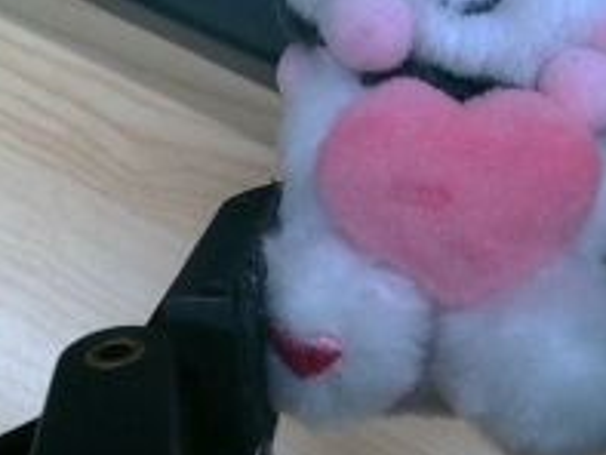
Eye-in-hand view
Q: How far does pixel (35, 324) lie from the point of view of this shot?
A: 7.5 in
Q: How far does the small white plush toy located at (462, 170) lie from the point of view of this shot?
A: 2.4 in
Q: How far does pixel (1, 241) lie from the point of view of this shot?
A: 7.6 in
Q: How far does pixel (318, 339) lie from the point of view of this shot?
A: 2.7 in
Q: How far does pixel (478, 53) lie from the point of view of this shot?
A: 2.5 in
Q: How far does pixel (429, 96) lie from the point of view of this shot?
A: 2.5 in
